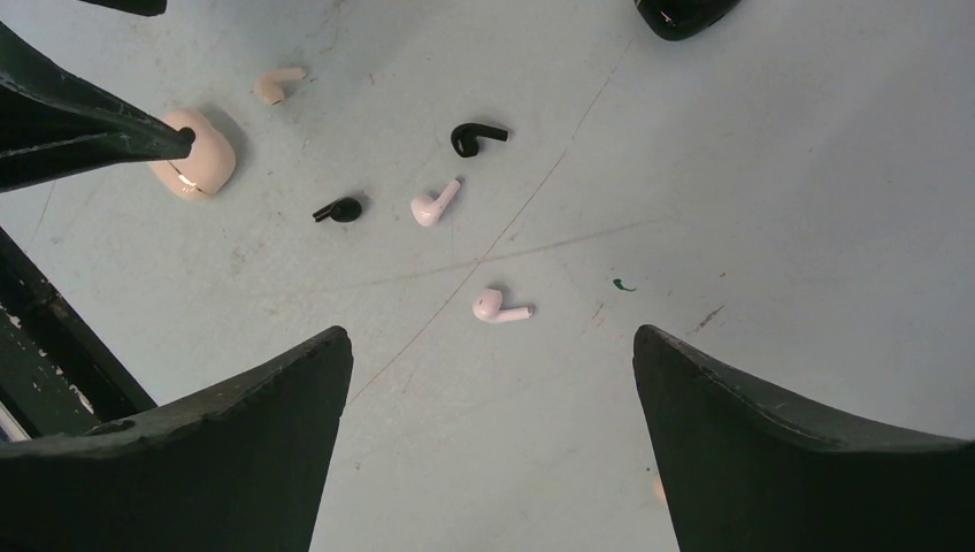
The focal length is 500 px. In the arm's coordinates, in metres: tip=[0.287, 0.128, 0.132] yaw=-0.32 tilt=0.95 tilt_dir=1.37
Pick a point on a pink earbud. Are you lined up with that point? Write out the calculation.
Pink earbud: pixel (489, 313)
Where the gripper would land, going straight down: (530, 322)
Gap right in the image ≈ -0.021 m
Gap up in the image ≈ 0.005 m
Image right, in the arm's axes = (cos(yaw), sin(yaw)) = (cos(-0.32), sin(-0.32)) = (0.949, -0.315)
Image up, in the arm's axes = (-sin(yaw), cos(yaw)) = (0.315, 0.949)
Move = gap right × image right + gap up × image up = -0.021 × (0.949, -0.315) + 0.005 × (0.315, 0.949) = (-0.018, 0.011) m
Goal = tip + move = (0.287, 0.128) + (-0.018, 0.011) = (0.269, 0.139) m
Distance to move = √((-0.018)² + 0.011²) = 0.021 m
Lined up (within 0.02 m)? 0.021 ≥ 0.02, so no
